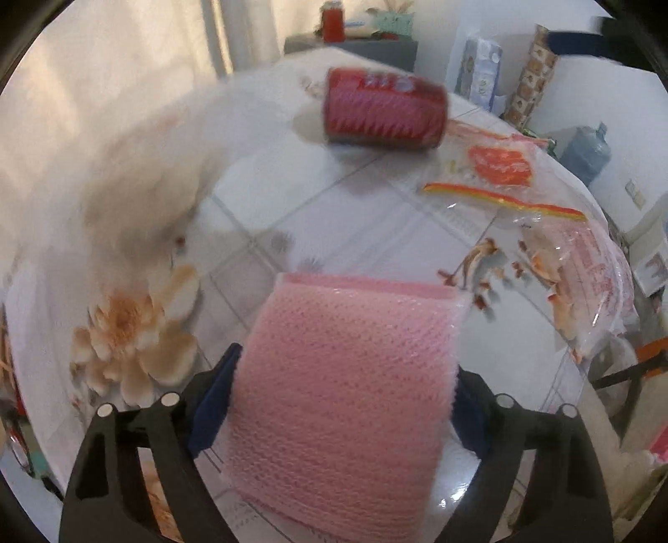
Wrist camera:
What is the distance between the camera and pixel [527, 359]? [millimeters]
121 millimeters.
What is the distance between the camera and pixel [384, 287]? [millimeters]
99 millimeters.
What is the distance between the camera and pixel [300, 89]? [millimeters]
262 millimeters.
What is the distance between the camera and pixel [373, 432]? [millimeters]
71 millimeters.
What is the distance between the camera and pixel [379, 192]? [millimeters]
177 millimeters.
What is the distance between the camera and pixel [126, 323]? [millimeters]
129 millimeters.
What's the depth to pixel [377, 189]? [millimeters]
178 millimeters.
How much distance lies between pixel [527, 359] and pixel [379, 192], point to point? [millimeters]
154 millimeters.
